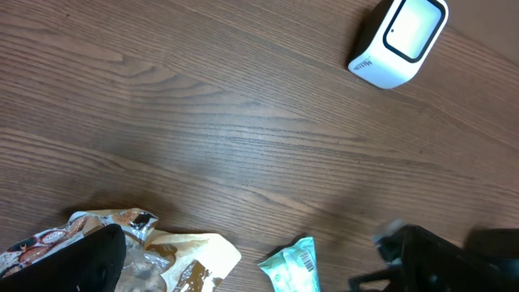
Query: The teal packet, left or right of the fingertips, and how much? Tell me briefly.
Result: Should be 3.9 cm right.
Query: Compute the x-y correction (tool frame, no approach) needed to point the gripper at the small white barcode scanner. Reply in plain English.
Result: 19.9 cm right and 6.5 cm up in the end effector's frame.
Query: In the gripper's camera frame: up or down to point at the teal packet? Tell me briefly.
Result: Down, in the image.
